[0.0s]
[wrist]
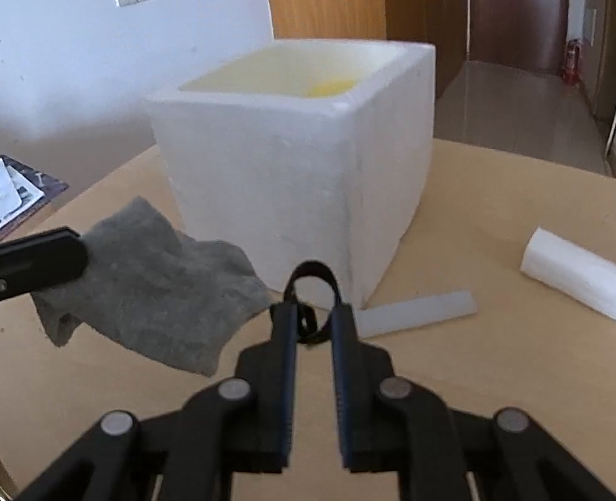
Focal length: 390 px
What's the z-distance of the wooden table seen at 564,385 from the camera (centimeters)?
21.0

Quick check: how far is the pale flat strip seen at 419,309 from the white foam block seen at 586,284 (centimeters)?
13.7

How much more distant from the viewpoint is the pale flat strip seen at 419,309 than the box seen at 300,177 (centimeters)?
5.7

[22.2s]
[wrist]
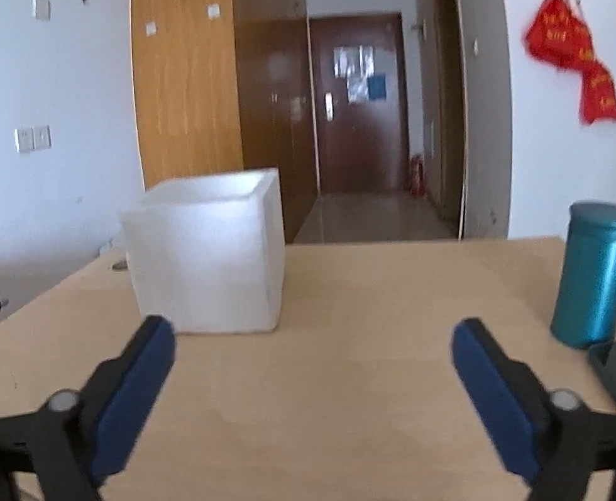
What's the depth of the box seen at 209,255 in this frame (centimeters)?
39.2

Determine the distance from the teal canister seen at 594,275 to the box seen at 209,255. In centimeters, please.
39.6

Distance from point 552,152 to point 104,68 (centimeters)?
212.2

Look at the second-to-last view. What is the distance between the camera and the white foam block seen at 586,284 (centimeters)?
24.1

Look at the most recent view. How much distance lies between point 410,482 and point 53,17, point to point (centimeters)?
175.6

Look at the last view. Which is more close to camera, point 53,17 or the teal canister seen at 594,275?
teal canister seen at 594,275

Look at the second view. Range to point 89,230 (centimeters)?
149.1

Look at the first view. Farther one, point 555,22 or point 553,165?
point 555,22

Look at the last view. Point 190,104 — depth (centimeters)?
174.2

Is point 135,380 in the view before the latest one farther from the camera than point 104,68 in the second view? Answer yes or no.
no

